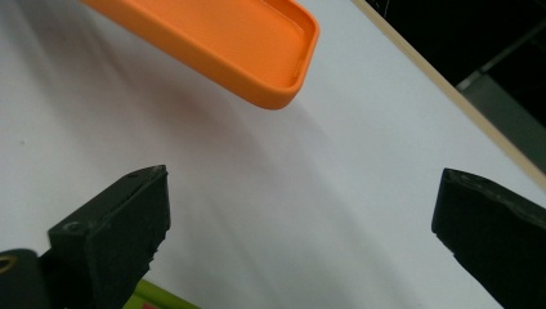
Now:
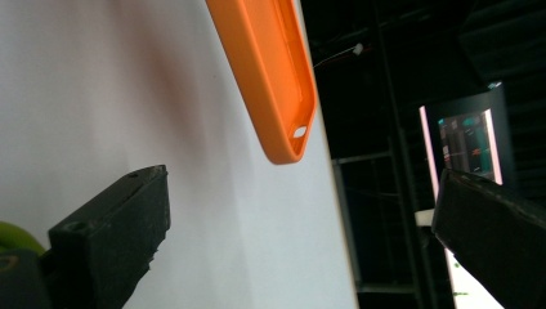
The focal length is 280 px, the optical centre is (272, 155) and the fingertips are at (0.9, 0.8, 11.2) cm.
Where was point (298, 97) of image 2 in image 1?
[297, 32]
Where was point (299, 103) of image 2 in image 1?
[302, 37]
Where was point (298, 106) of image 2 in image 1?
[301, 40]
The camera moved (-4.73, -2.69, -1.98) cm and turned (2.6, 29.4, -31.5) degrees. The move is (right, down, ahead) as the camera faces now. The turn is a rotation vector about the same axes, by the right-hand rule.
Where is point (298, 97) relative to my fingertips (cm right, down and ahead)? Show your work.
Same point in image 1: (297, 32)
Lens distortion: small
Without the rotation = (297, 32) rotated by (-2.6, -29.4, 31.5) degrees = (216, 35)
Disparity in x = 216 − 298 = -82 px
Pixels from centre = 216 − 272 = -56 px
Depth = (focal length × move right − pixels from centre × move ahead) / disparity = (280 × (-4.73) − (-56) × (-1.98)) / (-82) = (-1324.4 − 110.88) / (-82) = -1435.28 / (-82) = 17.5 cm
Right of the camera = (x − centre x) × depth / focal length = (298 − 272) × 17.5 / 280 = 1.6 cm
Down from the camera = (y − centre y) × depth / focal length = (97 − 155) × 17.5 / 280 = -3.6 cm
From the fingertips = (right, down, depth) − fingertips = (1.6, -3.6, 17.5) − (0.9, 0.8, 11.2) = (0.7, -4.4, 6.3) cm
Would closing now pinch that exact spot? no
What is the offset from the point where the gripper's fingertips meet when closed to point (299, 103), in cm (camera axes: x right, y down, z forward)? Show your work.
Same point in image 1: (302, 37)
Lens distortion: small
Without the rotation = (302, 37) rotated by (-2.6, -29.4, 31.5) degrees = (218, 43)
Disparity in x = 218 − 299 = -81 px
Pixels from centre = 218 − 272 = -54 px
Depth = (focal length × move right − pixels from centre × move ahead) / disparity = (280 × (-4.73) − (-54) × (-1.98)) / (-81) = (-1324.4 − 106.92) / (-81) = -1431.32 / (-81) = 17.7 cm
Right of the camera = (x − centre x) × depth / focal length = (299 − 272) × 17.7 / 280 = 1.7 cm
Down from the camera = (y − centre y) × depth / focal length = (103 − 155) × 17.7 / 280 = -3.3 cm
From the fingertips = (right, down, depth) − fingertips = (1.7, -3.3, 17.7) − (0.9, 0.8, 11.2) = (0.8, -4.1, 6.5) cm
Would closing now pinch that exact spot? no
